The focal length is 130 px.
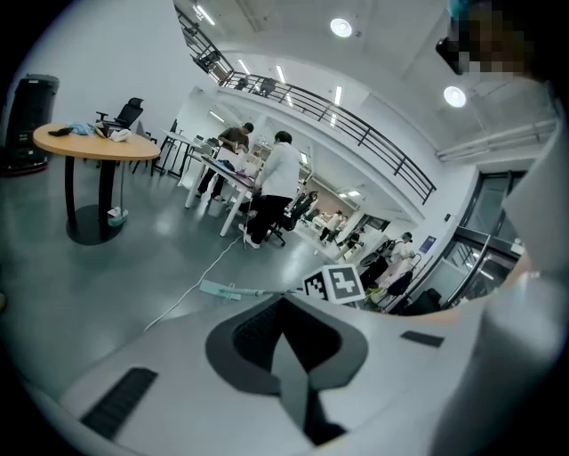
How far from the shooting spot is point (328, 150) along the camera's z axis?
3361 millimetres

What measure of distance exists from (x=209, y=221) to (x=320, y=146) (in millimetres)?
3442

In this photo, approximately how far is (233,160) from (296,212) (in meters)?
1.284

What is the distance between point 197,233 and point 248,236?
0.691 m

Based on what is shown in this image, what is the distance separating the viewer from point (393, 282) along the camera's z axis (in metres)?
2.070

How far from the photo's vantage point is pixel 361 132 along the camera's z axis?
2.748m

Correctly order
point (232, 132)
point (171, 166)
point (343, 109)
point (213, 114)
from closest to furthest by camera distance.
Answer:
point (232, 132)
point (171, 166)
point (343, 109)
point (213, 114)

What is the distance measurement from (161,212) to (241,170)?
115.2 centimetres

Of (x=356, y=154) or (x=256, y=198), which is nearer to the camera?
(x=256, y=198)

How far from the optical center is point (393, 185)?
278.4cm

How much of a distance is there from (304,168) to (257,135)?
156.6 centimetres

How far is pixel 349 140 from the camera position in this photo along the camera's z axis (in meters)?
2.739

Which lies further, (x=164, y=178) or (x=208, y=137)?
(x=208, y=137)

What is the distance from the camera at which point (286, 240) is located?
9.276 ft

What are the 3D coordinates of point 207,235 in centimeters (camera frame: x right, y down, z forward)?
(-90.8, 8.7, 145.6)

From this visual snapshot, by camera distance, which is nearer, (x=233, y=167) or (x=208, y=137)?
(x=233, y=167)

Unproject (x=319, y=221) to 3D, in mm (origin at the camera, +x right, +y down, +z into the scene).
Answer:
(1321, -259, 4966)

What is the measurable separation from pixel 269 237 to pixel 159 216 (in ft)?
5.645

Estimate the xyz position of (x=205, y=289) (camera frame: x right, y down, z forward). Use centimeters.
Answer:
(-61.9, 48.6, 91.3)

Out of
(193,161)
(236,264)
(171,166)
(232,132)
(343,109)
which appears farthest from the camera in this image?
(193,161)

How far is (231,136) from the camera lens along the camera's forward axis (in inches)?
70.47

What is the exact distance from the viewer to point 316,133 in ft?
9.498

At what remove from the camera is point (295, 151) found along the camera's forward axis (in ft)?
4.754
